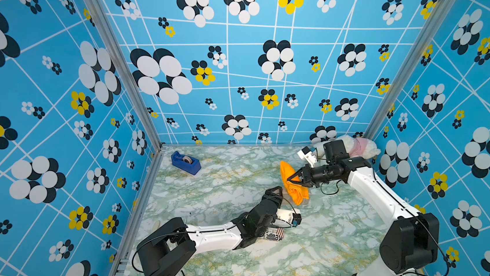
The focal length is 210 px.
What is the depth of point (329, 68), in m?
0.93
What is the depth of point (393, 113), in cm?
101.6
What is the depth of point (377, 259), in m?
0.55
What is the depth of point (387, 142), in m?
1.06
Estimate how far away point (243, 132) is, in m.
1.21
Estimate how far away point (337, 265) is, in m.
0.82
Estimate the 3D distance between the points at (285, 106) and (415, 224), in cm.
75.8
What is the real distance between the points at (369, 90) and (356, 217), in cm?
58.9
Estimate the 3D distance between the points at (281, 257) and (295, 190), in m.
0.29
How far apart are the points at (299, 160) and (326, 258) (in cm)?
51.0
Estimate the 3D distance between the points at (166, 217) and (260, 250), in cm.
43.6
